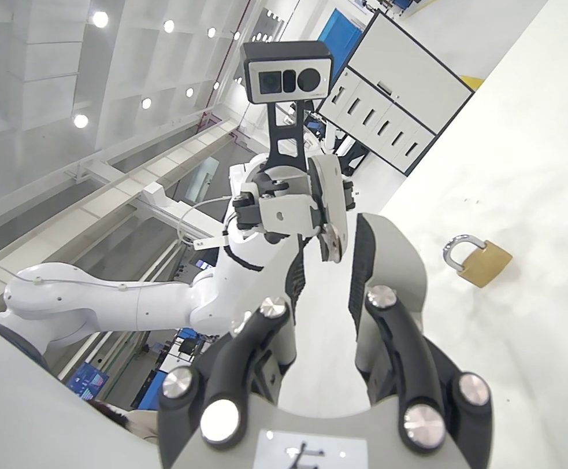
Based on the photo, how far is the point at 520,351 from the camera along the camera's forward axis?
7.62 inches

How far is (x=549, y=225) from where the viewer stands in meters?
0.22

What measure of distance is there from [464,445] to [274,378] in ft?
0.21

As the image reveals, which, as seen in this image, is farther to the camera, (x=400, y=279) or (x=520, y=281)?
(x=520, y=281)

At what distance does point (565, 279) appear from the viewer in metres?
0.18

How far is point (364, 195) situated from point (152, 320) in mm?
2734

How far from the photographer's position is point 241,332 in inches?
3.75

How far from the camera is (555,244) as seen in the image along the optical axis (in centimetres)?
20.4

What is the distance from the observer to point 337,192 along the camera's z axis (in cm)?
22.0

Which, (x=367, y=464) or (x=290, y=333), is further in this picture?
(x=290, y=333)

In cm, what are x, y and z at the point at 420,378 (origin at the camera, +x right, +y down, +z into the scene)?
(3.8, 4.1, 7.4)

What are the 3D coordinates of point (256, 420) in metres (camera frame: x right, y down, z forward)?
(-0.008, 0.050, 0.074)

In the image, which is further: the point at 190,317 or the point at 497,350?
the point at 190,317

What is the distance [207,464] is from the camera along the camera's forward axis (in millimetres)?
67

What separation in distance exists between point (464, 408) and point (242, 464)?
63mm

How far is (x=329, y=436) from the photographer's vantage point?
69 millimetres

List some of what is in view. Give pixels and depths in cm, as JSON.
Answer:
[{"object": "padlock", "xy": [479, 263], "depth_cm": 24.5}, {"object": "key", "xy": [334, 244], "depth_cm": 20.6}]

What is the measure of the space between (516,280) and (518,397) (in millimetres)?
98
